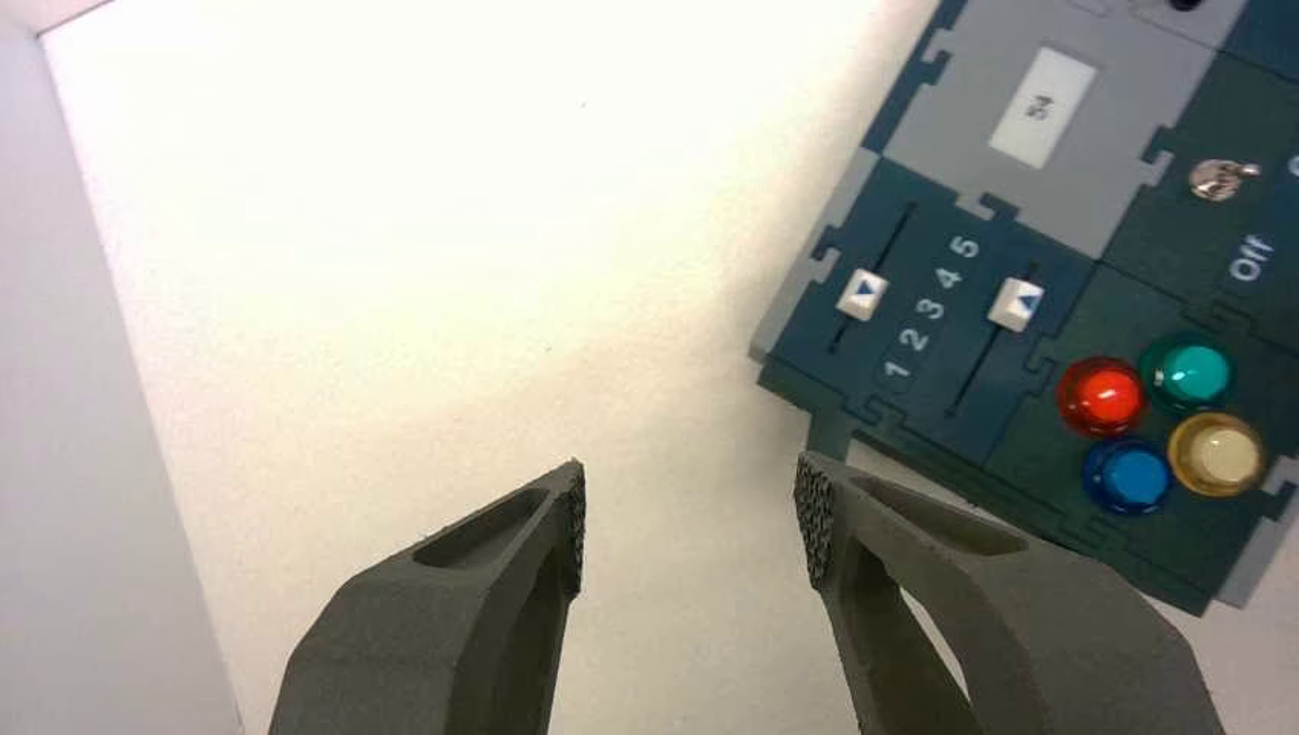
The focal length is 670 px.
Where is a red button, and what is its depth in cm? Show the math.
Position in the image: (1097, 391)
Endpoints: (1101, 357), (1101, 435)
Apparent size = 435 - 357 = 78 px
True size ≈ 3.1 cm
Depth = focal length * true size / apparent size = 670 * 3.1 / 78 = 26.6 cm
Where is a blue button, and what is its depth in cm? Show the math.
Position in the image: (1125, 467)
Endpoints: (1127, 438), (1127, 513)
Apparent size = 513 - 438 = 75 px
True size ≈ 2.9 cm
Depth = focal length * true size / apparent size = 670 * 2.9 / 75 = 25.9 cm
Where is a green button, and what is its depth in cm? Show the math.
Position in the image: (1197, 371)
Endpoints: (1194, 345), (1194, 403)
Apparent size = 403 - 345 = 58 px
True size ≈ 2.3 cm
Depth = focal length * true size / apparent size = 670 * 2.3 / 58 = 26.6 cm
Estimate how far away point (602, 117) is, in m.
0.394
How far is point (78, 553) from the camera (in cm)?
35.8
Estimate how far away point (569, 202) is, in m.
0.394
